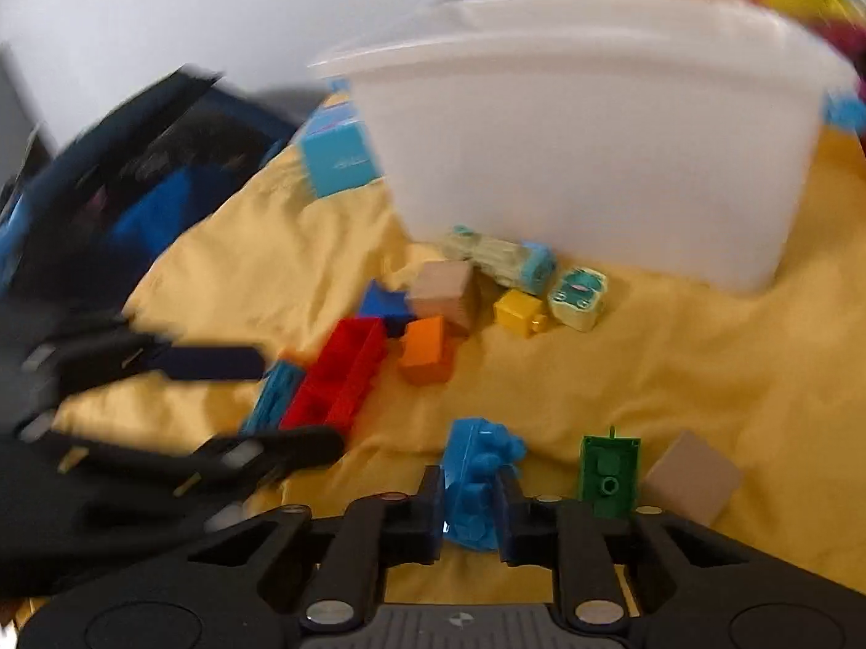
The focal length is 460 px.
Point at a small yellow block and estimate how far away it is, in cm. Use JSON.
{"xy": [519, 311], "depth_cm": 22.8}
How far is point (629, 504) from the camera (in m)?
0.15
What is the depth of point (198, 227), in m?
0.37
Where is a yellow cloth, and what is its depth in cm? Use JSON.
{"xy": [823, 381], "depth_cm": 17.2}
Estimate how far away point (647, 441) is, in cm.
18.1
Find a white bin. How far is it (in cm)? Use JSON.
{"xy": [621, 128], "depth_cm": 17.7}
